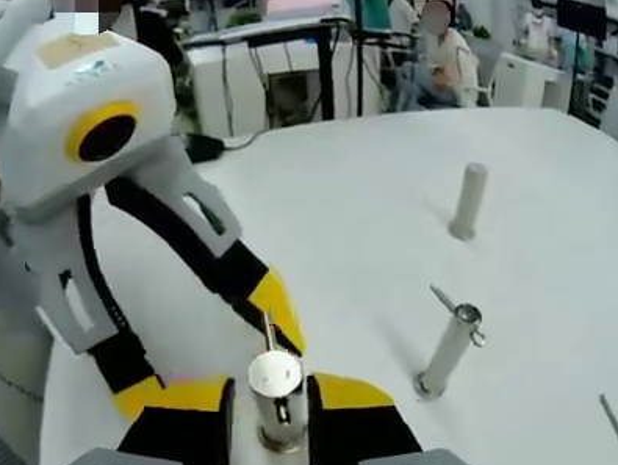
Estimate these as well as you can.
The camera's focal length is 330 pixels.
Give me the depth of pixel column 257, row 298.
Roughly 6.0 inches.

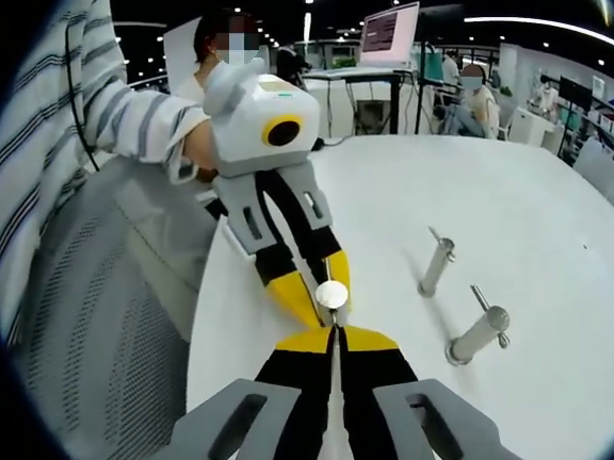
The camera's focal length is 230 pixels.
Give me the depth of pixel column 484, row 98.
Roughly 49.5 inches.

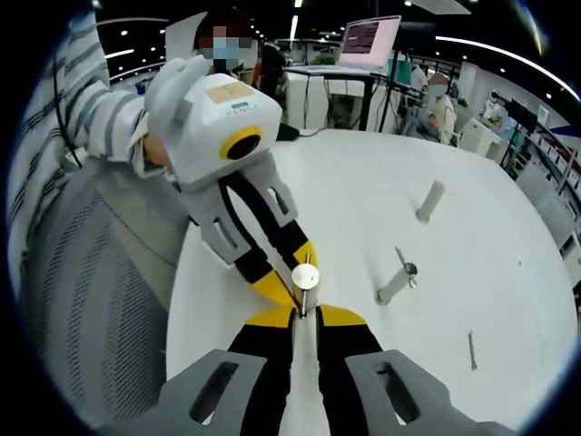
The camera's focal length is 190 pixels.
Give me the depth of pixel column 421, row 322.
Roughly 6.0 inches.

